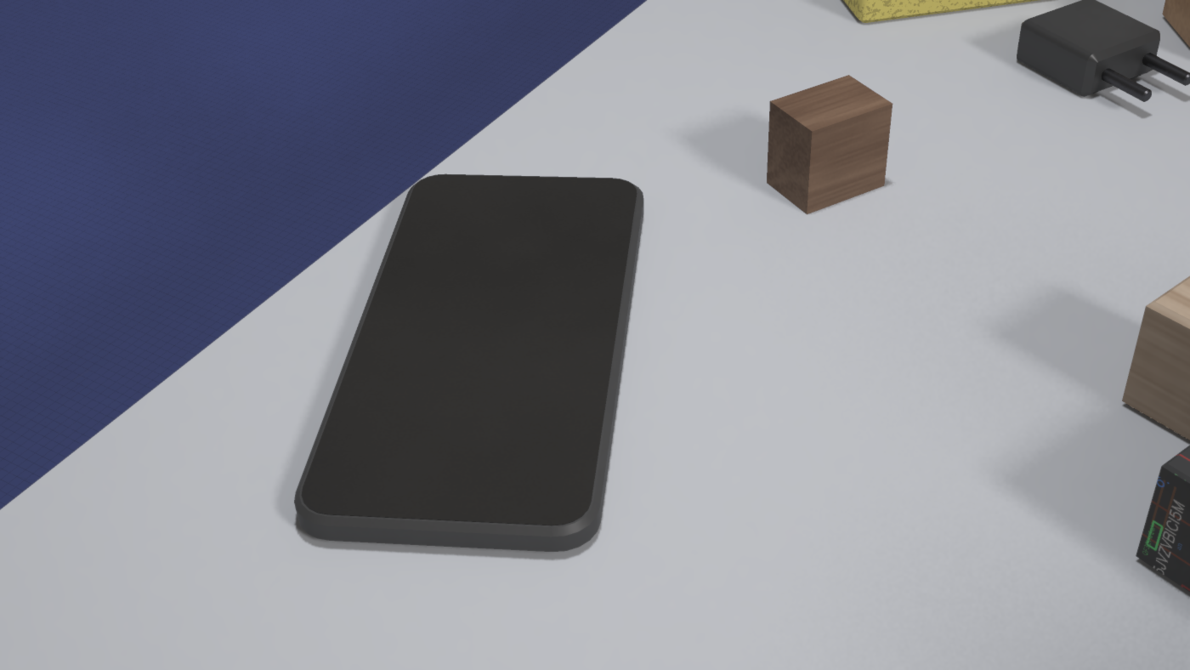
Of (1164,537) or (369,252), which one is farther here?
(369,252)

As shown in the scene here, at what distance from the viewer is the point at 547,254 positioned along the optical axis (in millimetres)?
408

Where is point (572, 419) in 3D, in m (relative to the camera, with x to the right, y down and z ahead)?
(-0.006, 0.021, 0.353)

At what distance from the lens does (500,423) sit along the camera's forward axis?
35.3 centimetres

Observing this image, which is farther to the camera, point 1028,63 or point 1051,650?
point 1028,63

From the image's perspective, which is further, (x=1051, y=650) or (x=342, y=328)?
(x=342, y=328)

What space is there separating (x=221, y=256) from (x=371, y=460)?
1.611 meters

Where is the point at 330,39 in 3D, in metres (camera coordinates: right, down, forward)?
(-0.436, -0.486, 2.366)

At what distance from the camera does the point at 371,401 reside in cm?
36.1

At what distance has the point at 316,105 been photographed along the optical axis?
86.45 inches

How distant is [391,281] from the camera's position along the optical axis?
40.1 cm

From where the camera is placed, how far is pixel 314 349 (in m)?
0.392

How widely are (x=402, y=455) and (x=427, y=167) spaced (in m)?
1.729

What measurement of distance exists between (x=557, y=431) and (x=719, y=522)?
0.150 feet

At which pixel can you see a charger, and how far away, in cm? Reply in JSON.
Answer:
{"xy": [1094, 49], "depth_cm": 47.4}

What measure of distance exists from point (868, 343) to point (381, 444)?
132mm

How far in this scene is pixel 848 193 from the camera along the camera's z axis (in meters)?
0.438

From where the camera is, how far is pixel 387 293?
39.6 centimetres
